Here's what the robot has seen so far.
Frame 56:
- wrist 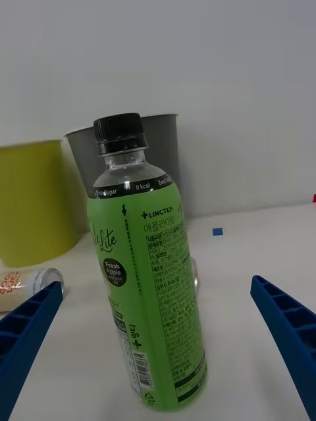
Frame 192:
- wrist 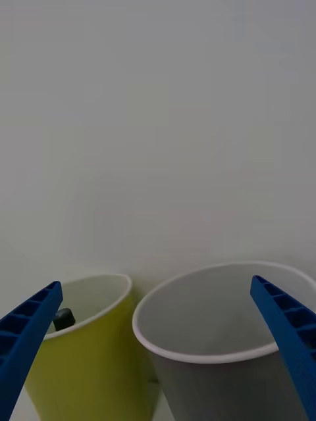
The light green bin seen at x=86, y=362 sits thirty-three centimetres from the camera.
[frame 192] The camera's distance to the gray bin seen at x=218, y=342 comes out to thirty-eight centimetres.
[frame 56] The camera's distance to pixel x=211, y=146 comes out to fifty-five centimetres.
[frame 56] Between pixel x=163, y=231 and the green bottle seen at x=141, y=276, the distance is three centimetres.
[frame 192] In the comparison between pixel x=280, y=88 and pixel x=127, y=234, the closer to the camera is pixel x=280, y=88.
